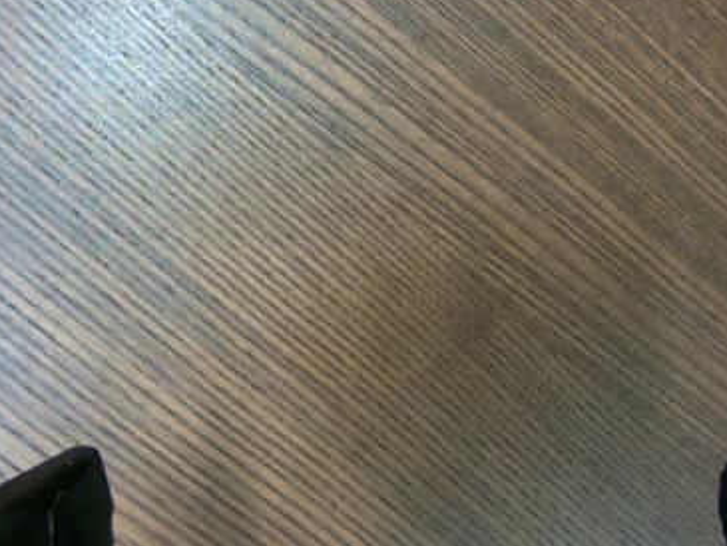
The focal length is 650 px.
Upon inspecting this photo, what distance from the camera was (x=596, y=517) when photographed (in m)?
0.15

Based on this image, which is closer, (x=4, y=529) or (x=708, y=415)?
(x=4, y=529)

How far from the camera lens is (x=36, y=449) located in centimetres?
14.6

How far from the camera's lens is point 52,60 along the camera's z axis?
0.452 ft

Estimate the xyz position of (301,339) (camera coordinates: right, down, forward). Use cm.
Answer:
(-1.3, 1.5, 14.6)

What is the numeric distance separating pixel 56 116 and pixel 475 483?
12.2cm

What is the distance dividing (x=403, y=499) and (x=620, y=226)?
0.08 meters

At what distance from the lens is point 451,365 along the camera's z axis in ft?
0.48

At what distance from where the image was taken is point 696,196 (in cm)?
14.6

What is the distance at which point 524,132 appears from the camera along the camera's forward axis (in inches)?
5.62

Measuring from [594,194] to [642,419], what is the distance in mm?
56

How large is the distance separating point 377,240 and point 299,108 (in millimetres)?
33

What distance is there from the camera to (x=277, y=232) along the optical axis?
14.3cm

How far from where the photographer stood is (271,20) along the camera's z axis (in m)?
0.14

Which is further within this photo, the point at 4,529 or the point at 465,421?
the point at 465,421

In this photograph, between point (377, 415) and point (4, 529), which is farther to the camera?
point (377, 415)

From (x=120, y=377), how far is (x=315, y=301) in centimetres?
4.5

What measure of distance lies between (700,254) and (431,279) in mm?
65

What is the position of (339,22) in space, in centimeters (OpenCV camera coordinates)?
(-0.5, -5.4, 13.9)

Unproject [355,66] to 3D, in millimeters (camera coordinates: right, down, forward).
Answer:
(-1, -45, 140)

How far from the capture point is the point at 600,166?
0.14 meters
